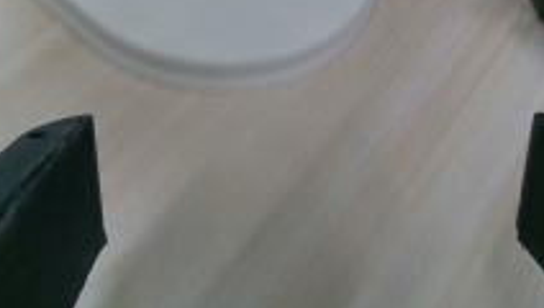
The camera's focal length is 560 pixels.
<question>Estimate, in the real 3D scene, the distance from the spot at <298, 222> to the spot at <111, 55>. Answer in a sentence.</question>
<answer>From the spot at <298, 222> to the spot at <111, 55> it is 0.070 m.</answer>
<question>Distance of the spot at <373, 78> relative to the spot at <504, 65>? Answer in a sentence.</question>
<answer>The spot at <373, 78> lies at a distance from the spot at <504, 65> of about 0.043 m.</answer>
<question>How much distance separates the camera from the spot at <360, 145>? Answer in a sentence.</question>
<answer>The distance between the lens and the spot at <360, 145> is 0.152 m.</answer>
